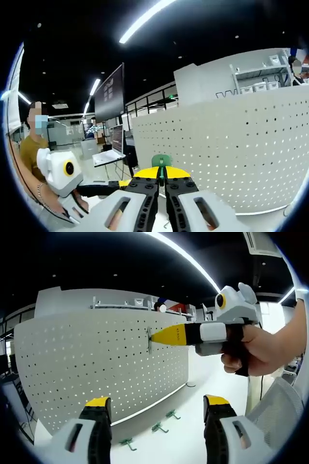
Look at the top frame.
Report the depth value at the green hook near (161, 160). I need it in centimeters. 12.2 cm
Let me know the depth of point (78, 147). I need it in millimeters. 3820 mm
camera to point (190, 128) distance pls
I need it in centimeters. 26.6 cm
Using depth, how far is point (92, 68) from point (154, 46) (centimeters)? 181.7 cm
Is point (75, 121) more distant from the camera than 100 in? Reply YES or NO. YES
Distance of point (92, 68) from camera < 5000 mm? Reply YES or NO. YES
